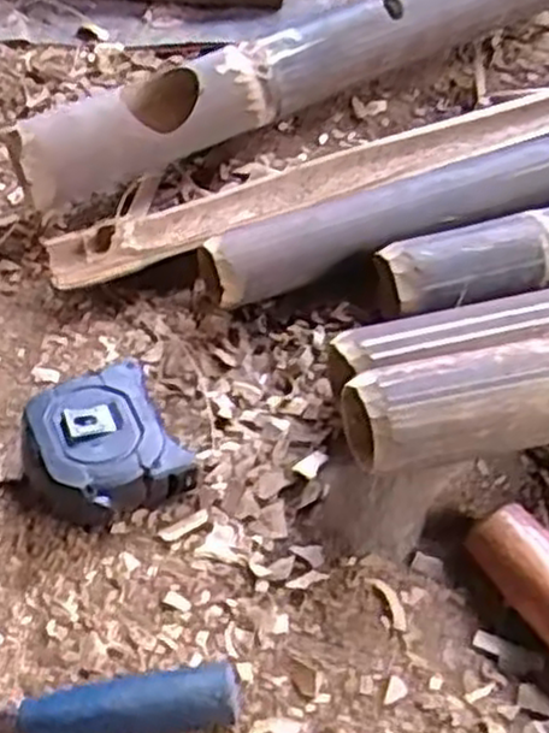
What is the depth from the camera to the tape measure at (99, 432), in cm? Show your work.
Edge pixels: (25, 477), (161, 420)
True span across the line of sight ≈ 8.3 cm
Span in pixels = √((161 - 25)² + (477 - 420)²) = 147 px
Focal length ≈ 910 px
Depth = focal length · true span / span in pixels = 910 · 8.3 / 147 = 51.4 cm
